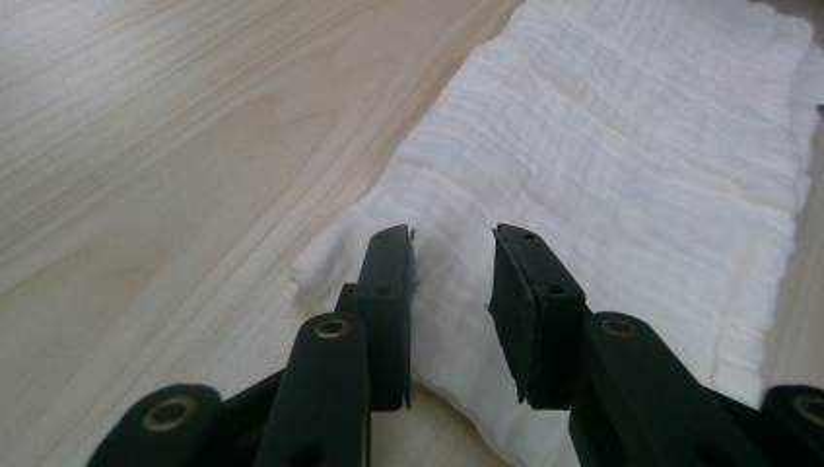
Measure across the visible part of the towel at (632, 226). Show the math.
Physical size: about 14.8 cm
Edges: (455, 75), (765, 339)
Apparent size = sqrt((765 - 455)^2 + (339 - 75)^2) = 407 px
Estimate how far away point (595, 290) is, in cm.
13.6
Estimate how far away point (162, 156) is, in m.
0.138
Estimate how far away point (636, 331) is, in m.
0.069
